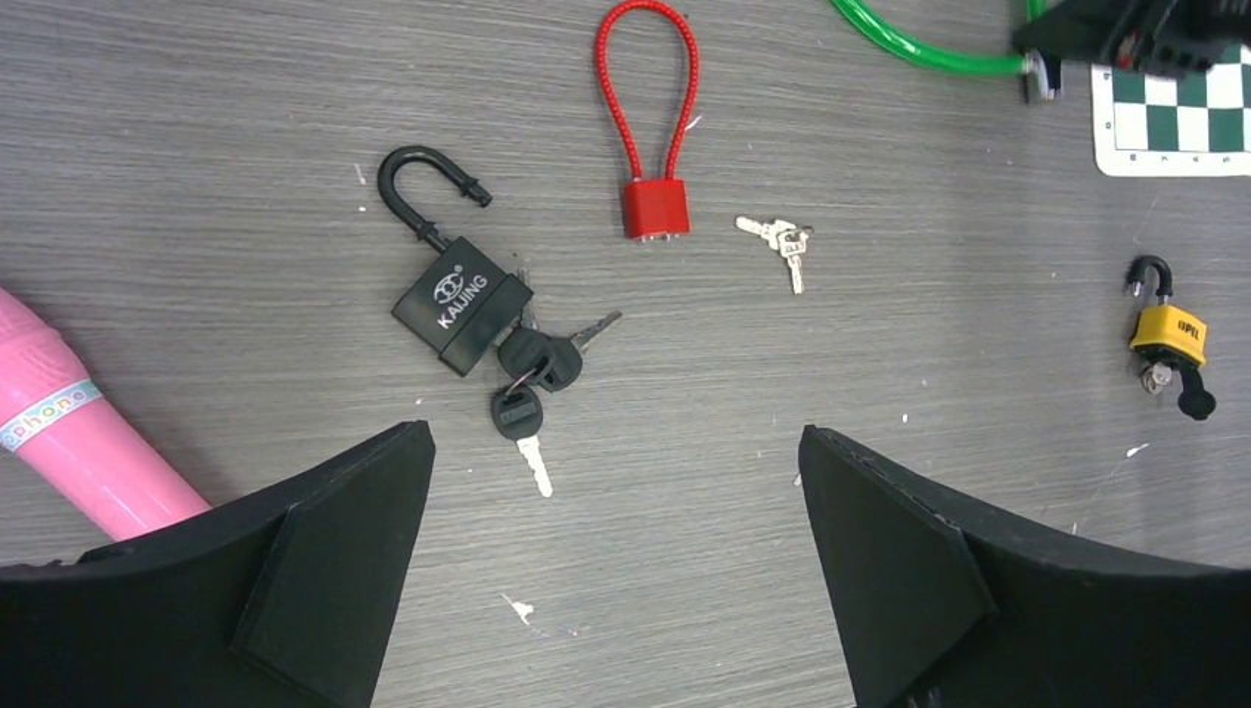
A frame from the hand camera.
**Please say whether the red lock at (654, 198) appears left or right of the padlock at (1170, 335) in the photo. Return JSON.**
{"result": "left"}

**Where is the red lock at (654, 198) vertically in the frame compared to the padlock at (1170, 335), up or down? Return JSON.**
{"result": "up"}

**Taking the padlock at (1170, 335) as the fixed target, in which direction, right or left, must the key at (514, 401) travel within the frame? Return JSON.**
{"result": "right"}

**In terms of width, is the red lock at (654, 198) smaller than 5.8 cm? Return JSON.**
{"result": true}

**Considering only the image's vertical axis, to reach the key at (514, 401), which way does the red lock at (654, 198) need to move? Return JSON.**
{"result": "down"}

